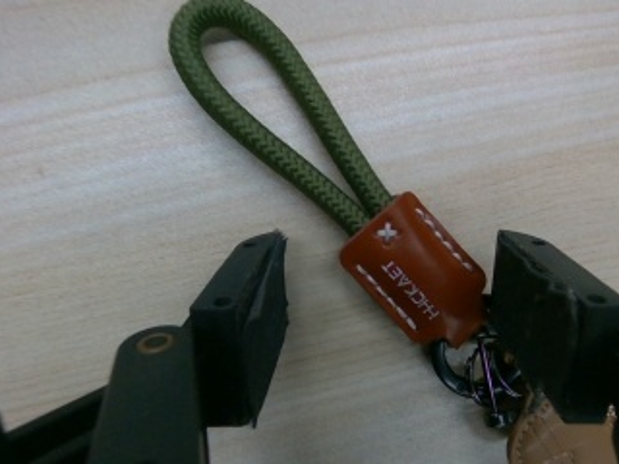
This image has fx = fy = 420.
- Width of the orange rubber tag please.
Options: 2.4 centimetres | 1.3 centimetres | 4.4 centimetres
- 2.4 centimetres
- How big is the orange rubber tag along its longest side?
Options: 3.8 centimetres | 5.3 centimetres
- 3.8 centimetres
